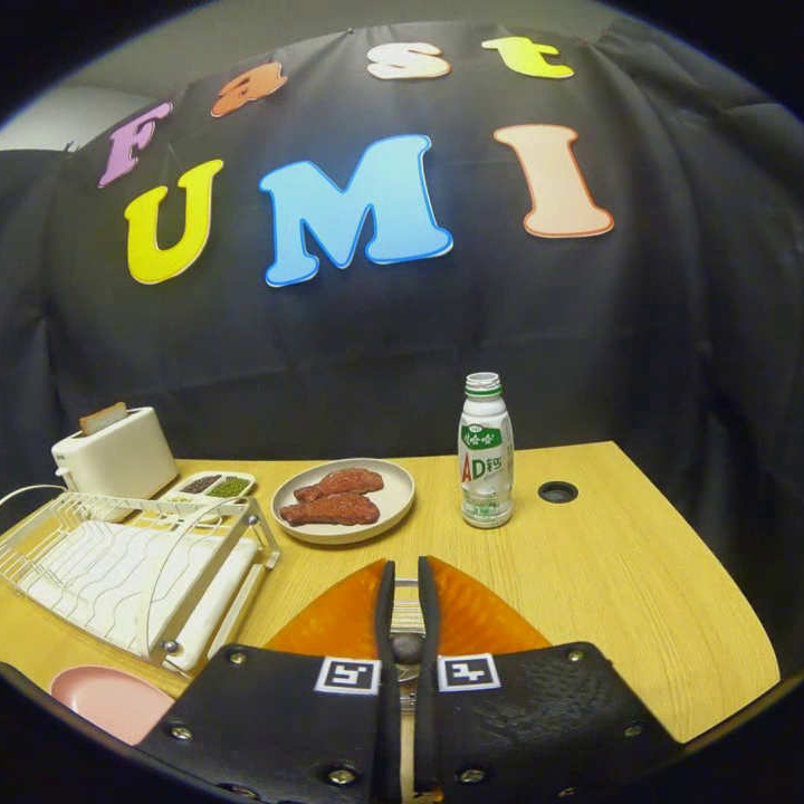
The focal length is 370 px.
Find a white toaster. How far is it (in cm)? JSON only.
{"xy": [115, 451], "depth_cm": 45.1}
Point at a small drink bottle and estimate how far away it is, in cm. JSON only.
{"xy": [487, 451], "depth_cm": 36.6}
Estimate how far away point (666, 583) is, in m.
0.25
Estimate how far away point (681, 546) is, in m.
0.29
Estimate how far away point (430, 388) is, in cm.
61.5
